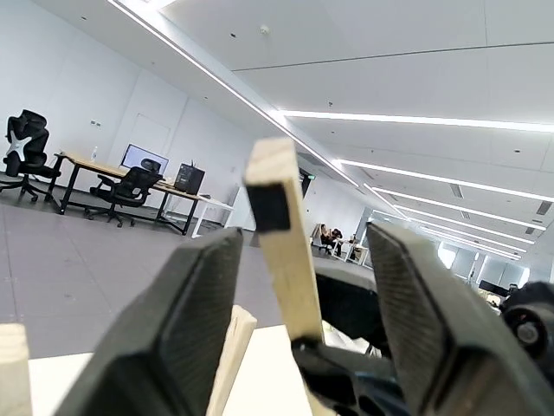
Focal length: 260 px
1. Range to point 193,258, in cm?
6.7
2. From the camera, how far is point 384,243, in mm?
79
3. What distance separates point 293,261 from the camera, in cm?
10.5
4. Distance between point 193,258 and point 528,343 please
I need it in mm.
172
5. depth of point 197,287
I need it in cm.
6.4
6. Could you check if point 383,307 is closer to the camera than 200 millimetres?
Yes
